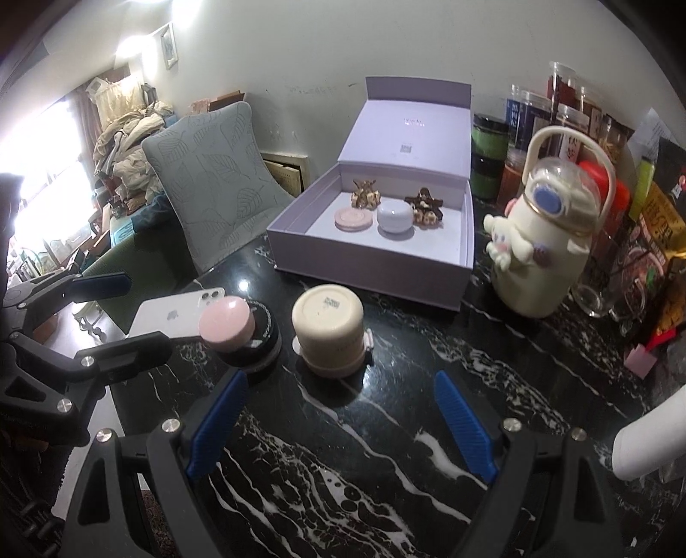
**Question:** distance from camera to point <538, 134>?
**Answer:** The camera is 0.153 metres from point <538, 134>.

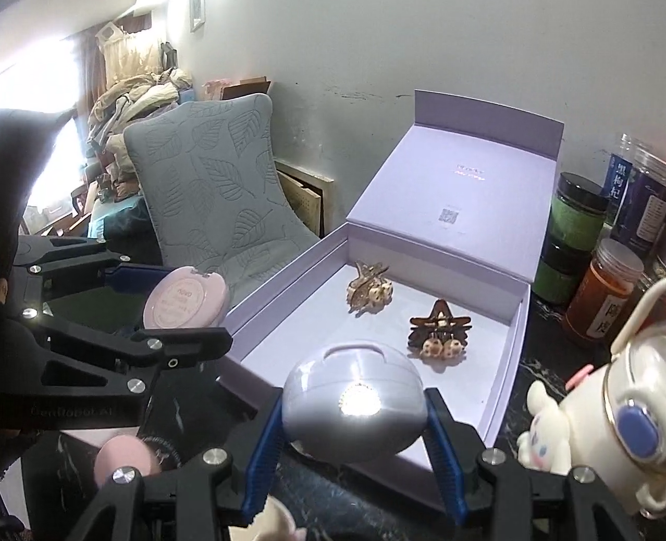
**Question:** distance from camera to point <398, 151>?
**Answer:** The camera is 0.425 metres from point <398, 151>.

